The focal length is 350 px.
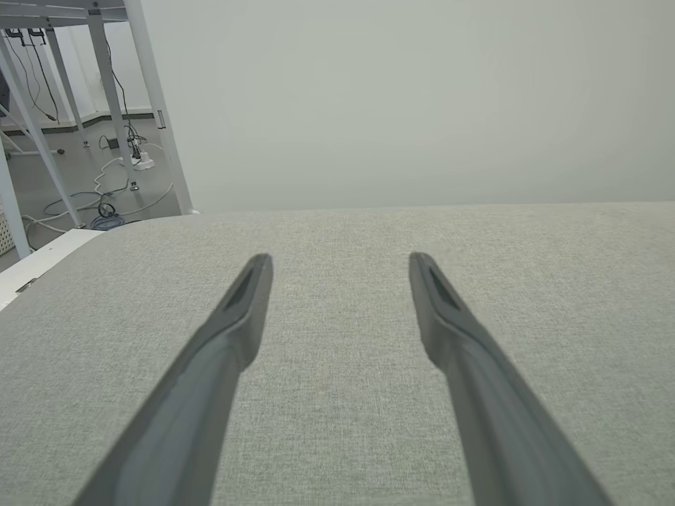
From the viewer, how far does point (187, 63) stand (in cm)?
58.8

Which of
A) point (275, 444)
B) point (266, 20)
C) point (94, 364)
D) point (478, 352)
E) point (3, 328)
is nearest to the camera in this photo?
point (478, 352)

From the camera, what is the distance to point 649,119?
2.094 ft

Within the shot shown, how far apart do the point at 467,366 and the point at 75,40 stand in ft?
10.55

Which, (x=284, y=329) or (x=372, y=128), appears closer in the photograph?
(x=284, y=329)

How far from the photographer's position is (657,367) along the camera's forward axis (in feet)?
0.78

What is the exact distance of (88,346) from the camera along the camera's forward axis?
27.4 cm

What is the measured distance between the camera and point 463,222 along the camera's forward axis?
16.62 inches

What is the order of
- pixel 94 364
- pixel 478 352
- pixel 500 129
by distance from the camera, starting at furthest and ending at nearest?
1. pixel 500 129
2. pixel 94 364
3. pixel 478 352

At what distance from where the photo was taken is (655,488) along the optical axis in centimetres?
18.1

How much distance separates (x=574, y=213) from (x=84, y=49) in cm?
308.6

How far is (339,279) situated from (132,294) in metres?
0.20

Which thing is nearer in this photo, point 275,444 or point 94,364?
point 275,444

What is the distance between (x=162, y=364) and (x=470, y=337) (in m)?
0.25

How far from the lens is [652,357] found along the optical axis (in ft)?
0.81

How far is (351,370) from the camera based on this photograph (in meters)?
0.24

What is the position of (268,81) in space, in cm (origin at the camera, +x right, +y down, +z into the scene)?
(-12.4, -31.4, 60.4)

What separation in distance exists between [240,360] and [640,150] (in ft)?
2.93

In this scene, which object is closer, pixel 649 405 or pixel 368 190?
pixel 649 405

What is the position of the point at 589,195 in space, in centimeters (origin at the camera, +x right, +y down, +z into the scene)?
(53.7, -12.3, 72.7)

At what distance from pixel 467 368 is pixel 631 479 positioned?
20.4 centimetres

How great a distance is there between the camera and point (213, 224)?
45.0 centimetres

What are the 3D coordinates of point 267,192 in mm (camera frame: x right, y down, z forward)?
(-150, -131, 729)
